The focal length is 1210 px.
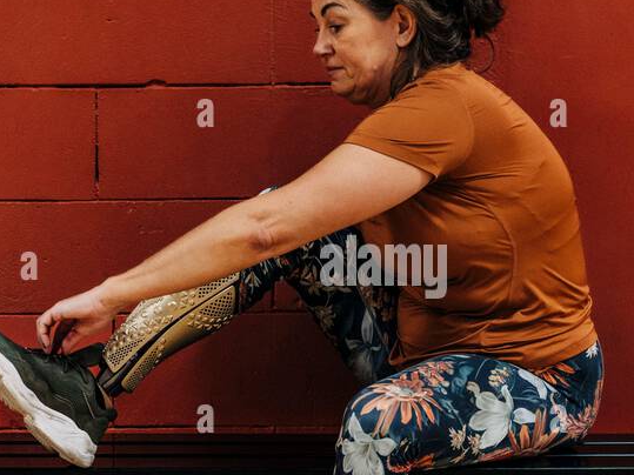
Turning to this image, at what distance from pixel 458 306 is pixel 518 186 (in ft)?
0.78

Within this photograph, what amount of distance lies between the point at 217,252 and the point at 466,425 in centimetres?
51

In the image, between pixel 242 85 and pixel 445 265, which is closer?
pixel 445 265

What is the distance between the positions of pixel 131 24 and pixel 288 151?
419mm

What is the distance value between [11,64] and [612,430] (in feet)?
4.85

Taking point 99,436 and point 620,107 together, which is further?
point 620,107

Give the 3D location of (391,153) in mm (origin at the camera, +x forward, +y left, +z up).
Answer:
(1987, -122, 137)

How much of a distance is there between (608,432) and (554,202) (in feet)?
2.04

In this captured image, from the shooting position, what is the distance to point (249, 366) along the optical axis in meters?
2.56

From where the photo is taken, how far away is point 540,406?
6.87 ft

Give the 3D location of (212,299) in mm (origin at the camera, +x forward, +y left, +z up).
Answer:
(2191, 188, -113)

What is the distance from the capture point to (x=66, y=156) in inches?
102

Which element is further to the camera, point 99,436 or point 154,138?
point 154,138

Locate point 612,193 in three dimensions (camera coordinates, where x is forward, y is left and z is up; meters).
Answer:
(2.52, -0.62, 0.09)

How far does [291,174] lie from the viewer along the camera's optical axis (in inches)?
101

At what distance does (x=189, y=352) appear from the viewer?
2.57m

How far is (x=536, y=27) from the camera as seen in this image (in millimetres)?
2535

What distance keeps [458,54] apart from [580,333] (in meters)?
0.56

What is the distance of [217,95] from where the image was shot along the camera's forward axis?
8.41 ft

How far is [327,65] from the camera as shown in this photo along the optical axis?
2215mm

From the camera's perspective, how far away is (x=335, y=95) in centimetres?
256
